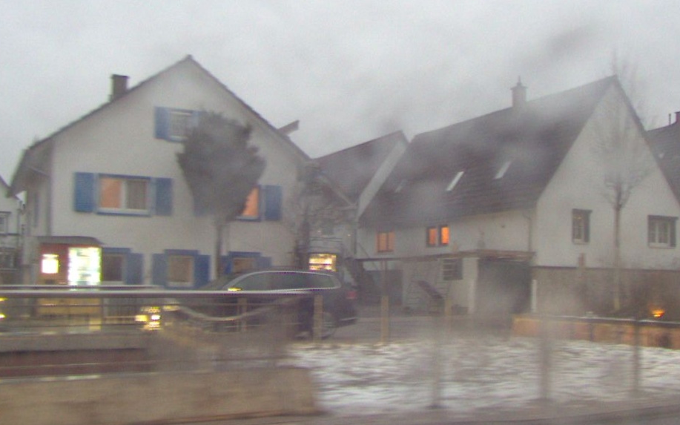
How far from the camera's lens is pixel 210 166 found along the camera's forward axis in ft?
69.4

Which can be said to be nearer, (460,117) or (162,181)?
(162,181)

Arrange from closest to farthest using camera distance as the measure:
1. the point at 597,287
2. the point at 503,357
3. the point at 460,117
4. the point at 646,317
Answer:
the point at 503,357 → the point at 646,317 → the point at 597,287 → the point at 460,117

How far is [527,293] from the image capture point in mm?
28535

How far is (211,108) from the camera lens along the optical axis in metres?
23.4

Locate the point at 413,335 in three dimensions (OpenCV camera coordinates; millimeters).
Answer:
(1435, 2339, 14327)

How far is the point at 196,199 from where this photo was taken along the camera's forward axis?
23.3 m

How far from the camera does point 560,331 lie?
15.5 m

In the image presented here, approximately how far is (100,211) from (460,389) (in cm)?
1627

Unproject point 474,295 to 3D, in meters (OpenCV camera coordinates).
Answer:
(5.00, 2.98, 27.15)

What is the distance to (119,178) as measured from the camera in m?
22.6

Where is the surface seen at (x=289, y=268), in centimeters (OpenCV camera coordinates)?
(-171, 184, 2449)

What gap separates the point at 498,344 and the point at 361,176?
94.0 ft

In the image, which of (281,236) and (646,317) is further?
(281,236)

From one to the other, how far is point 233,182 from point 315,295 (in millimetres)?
9288

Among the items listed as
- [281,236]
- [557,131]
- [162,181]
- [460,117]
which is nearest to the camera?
[162,181]

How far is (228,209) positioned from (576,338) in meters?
11.3

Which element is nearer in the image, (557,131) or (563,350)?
(563,350)

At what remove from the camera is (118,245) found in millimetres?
22245

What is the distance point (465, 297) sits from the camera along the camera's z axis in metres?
26.8

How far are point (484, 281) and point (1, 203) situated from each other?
35.4 m

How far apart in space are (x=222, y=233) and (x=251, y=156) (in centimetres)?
307

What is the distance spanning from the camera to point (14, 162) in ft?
79.7
